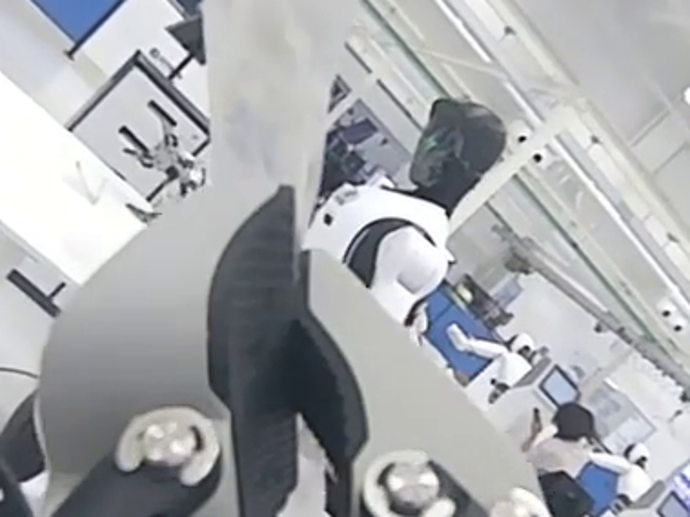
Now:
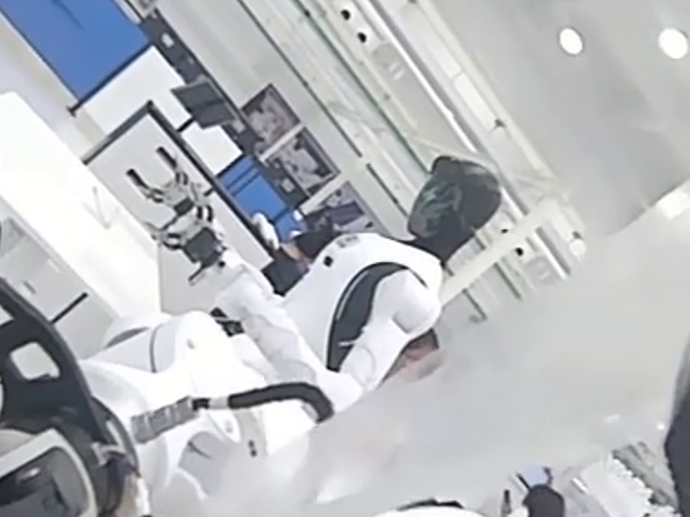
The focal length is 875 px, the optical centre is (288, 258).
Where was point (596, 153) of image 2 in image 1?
[614, 55]
